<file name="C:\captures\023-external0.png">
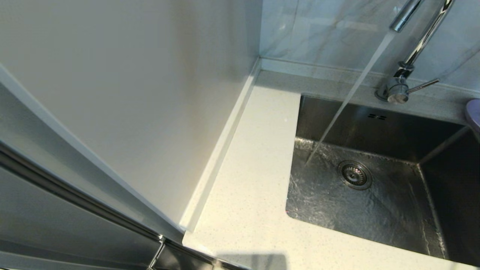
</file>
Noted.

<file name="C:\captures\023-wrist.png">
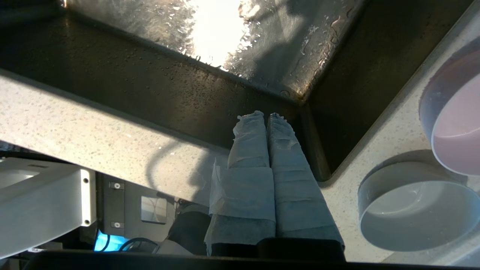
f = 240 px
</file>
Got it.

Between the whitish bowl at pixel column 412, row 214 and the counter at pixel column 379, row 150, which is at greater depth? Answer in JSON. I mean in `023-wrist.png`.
{"answer": "whitish bowl"}
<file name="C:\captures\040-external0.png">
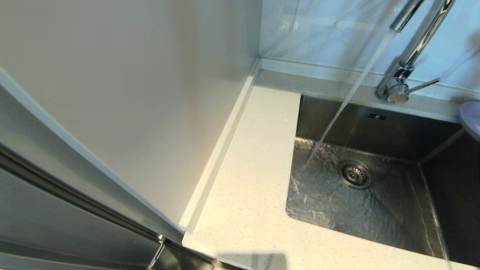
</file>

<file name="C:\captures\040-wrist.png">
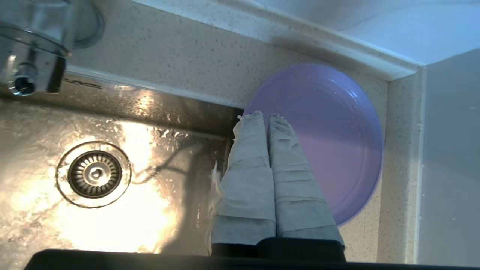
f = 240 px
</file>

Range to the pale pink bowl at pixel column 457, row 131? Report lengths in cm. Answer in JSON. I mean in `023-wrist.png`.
{"answer_cm": 24.7}
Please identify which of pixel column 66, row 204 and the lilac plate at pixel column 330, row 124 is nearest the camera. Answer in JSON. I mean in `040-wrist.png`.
{"answer": "lilac plate at pixel column 330, row 124"}
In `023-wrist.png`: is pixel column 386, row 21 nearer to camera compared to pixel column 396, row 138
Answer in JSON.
{"answer": false}
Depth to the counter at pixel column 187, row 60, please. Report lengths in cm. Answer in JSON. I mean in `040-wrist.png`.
{"answer_cm": 27.9}
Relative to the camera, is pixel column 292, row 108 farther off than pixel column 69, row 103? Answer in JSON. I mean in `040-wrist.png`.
{"answer": false}
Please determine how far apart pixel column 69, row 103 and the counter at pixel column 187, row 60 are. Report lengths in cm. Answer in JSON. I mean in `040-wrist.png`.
{"answer_cm": 25.0}
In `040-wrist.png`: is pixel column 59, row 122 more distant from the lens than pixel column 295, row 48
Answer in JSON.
{"answer": true}
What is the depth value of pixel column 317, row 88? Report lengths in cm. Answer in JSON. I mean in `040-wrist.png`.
{"answer_cm": 30.0}
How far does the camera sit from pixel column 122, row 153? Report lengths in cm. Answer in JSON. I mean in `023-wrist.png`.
{"answer_cm": 30.6}
